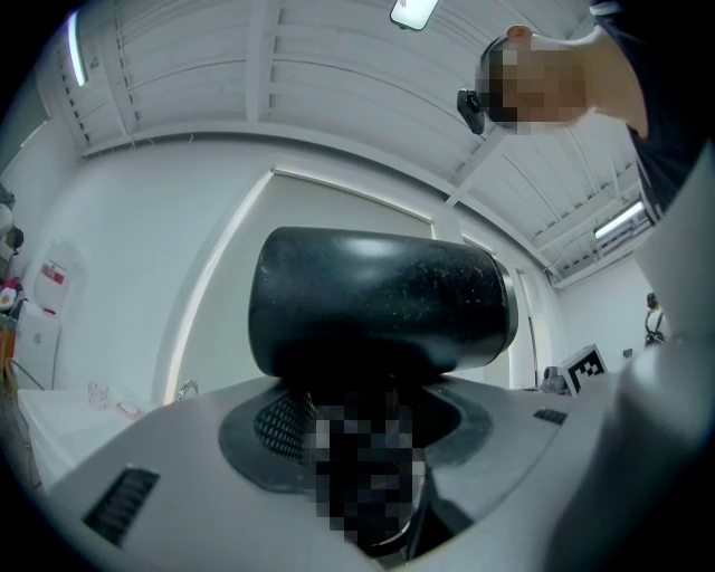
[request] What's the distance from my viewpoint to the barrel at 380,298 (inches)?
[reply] That's 2.9 inches.
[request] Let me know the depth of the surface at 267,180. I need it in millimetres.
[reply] The depth is 1185 millimetres.
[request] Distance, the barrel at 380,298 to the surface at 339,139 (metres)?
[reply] That's roughly 1.588 metres.
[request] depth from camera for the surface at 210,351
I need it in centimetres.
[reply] It's roughly 67.0 centimetres from the lens.
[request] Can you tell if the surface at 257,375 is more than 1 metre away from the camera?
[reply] No.
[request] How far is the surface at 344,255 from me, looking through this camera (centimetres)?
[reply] 7.9 centimetres, roughly.
